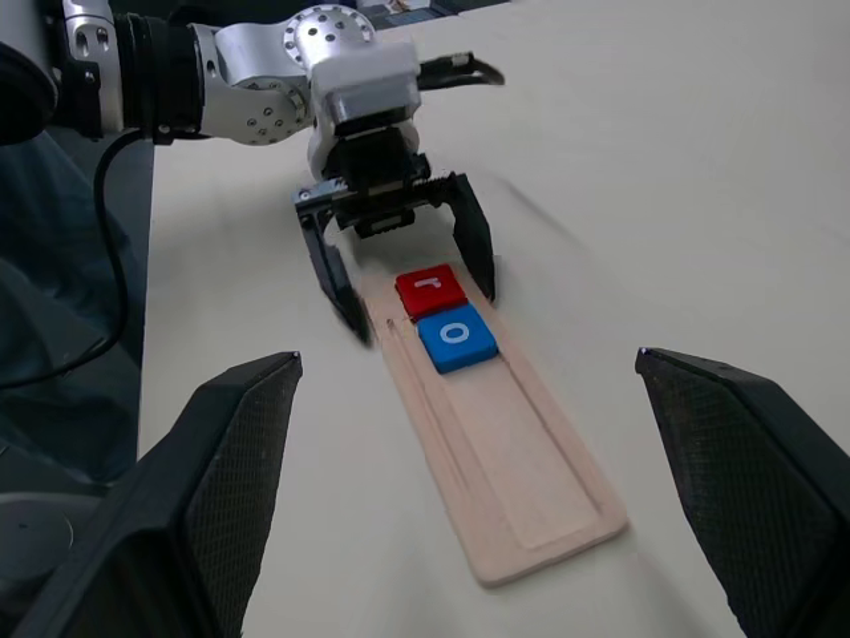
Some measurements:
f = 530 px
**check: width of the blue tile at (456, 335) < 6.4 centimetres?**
Yes.

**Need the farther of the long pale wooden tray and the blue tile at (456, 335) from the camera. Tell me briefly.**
The blue tile.

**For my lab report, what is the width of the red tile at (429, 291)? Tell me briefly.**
About 3.2 centimetres.

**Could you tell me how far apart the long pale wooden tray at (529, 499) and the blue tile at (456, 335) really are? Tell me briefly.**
approx 8.5 centimetres

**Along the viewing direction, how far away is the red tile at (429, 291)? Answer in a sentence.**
It's 28.0 centimetres away.

